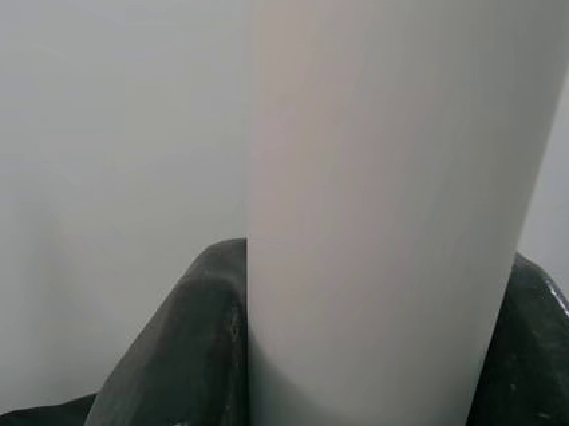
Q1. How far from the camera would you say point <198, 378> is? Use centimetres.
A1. Roughly 5.7 cm.

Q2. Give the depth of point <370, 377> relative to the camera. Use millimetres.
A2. Approximately 62 mm.

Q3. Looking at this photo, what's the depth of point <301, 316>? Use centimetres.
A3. 6.1 cm.

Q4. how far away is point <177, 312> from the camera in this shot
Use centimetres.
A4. 6.5 cm from the camera.

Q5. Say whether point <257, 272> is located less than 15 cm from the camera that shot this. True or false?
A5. true

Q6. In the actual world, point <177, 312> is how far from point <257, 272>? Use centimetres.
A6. Around 1.1 cm, point to point.

